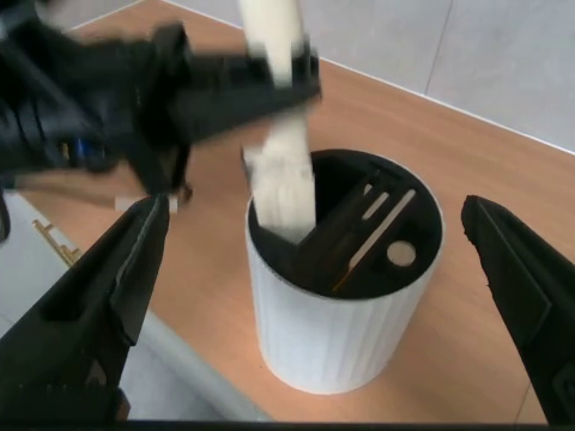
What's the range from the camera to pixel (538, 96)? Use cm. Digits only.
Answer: 62.3
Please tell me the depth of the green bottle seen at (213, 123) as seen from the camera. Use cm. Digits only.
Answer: Green bottle not visible.
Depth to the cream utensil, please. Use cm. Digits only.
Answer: 25.9
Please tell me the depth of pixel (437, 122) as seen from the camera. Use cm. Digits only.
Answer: 70.0
